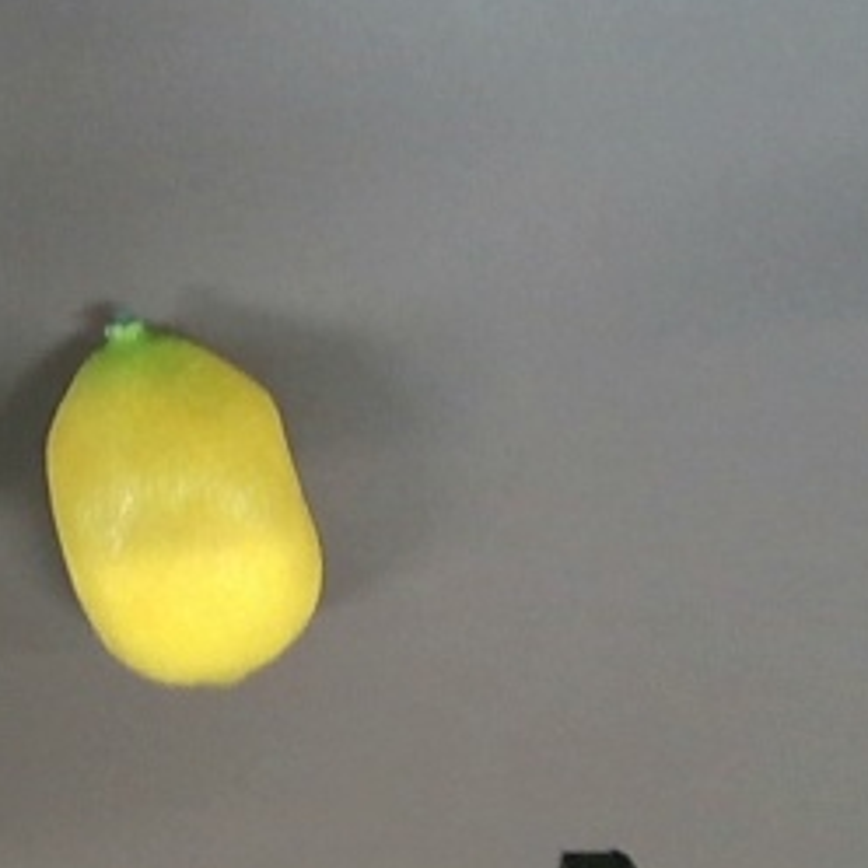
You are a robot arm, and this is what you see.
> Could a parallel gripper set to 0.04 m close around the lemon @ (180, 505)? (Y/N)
N.
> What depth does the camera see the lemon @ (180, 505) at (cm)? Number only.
30.2
